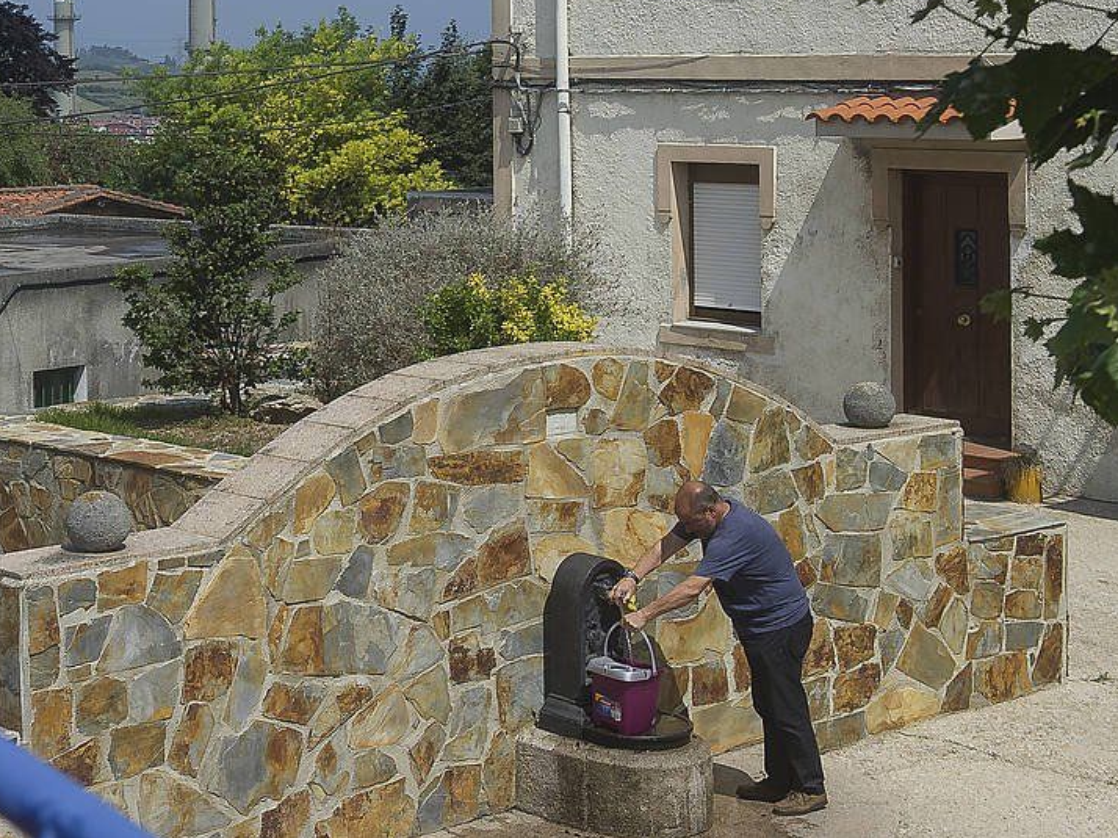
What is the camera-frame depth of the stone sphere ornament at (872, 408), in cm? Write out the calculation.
Edge pixels: (841, 405), (896, 405)
Real span across the view ≈ 33.1 cm
Apparent span = 896 - 841 = 55 px
Focal length ≈ 1910 px
Distance from the camera = focal length * real span / apparent span = 1910 * 33.1 / 55 = 1149.5 cm
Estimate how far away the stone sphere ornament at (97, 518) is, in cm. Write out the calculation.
Edge pixels: (64, 522), (133, 522)
Real span across the view ≈ 30.2 cm
Apparent span = 133 - 64 = 69 px
Distance from the camera = focal length * real span / apparent span = 1910 * 30.2 / 69 = 836.0 cm
